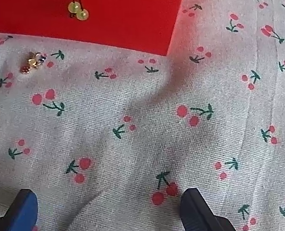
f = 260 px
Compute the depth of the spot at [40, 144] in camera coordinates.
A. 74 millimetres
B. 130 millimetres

B

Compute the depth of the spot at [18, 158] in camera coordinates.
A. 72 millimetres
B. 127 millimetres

B

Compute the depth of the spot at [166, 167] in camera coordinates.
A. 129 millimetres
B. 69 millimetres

A

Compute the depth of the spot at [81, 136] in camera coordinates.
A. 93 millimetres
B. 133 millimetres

B

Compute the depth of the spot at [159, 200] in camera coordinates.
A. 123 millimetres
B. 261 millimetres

A

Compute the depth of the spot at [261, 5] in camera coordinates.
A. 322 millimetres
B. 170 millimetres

B

